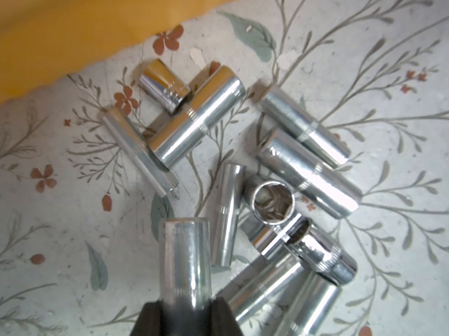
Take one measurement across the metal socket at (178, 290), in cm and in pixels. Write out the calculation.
Real size ~ 1.8 cm
Endpoints: (160, 291), (211, 290)
Apparent size = sqrt((211 - 160)**2 + (291 - 290)**2) = 51 px
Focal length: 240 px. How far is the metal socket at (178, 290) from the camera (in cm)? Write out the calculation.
Distance from the camera = focal length * real size / apparent size = 240 * 1.8 / 51 = 8.5 cm
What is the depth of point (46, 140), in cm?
12.7
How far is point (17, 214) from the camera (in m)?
0.131
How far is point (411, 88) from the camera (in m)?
0.113
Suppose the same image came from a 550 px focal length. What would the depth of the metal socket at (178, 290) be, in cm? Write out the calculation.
Distance from the camera = focal length * real size / apparent size = 550 * 1.8 / 51 = 19.4 cm
